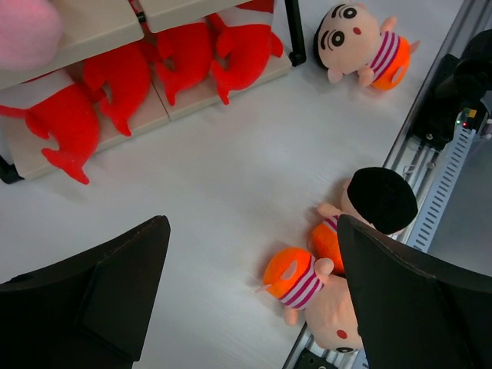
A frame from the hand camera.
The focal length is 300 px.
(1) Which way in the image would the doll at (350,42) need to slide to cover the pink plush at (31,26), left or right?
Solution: left
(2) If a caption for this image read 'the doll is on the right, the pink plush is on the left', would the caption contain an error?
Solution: no
